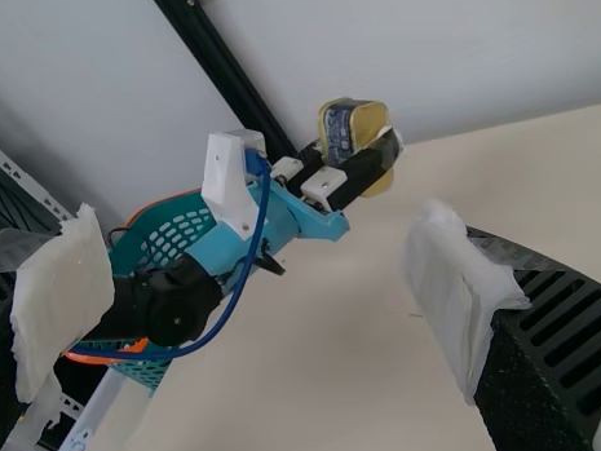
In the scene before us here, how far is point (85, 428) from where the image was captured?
45.19 inches

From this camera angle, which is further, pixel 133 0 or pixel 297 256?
pixel 133 0

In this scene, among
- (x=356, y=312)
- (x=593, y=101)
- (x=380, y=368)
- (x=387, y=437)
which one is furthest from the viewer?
(x=593, y=101)

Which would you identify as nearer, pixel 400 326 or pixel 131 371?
pixel 400 326

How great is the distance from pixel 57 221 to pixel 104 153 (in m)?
0.248

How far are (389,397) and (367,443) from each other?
5.2 centimetres

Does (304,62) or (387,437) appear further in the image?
(304,62)

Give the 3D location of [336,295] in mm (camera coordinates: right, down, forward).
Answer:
(47, 92, 664)

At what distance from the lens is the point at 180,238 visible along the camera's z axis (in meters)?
1.108

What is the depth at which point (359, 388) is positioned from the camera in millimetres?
547

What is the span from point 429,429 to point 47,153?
1.234 metres

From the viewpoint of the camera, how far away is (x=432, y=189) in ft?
2.325

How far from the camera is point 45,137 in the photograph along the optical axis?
1.277 meters

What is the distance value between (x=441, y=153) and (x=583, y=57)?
0.213 meters

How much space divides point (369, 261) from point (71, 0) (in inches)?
28.06

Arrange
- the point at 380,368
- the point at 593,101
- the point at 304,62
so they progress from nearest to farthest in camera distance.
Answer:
1. the point at 380,368
2. the point at 593,101
3. the point at 304,62

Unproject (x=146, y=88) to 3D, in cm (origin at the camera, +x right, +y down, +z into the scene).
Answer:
(-30.5, -27.1, 100.5)

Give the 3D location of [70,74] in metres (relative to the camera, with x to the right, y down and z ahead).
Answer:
(-0.483, -0.317, 1.058)

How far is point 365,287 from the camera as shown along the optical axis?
64.7 cm

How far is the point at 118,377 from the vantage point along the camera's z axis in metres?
1.112

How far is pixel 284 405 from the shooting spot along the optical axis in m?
0.584

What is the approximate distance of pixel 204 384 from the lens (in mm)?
678

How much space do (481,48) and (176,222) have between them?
0.691 metres
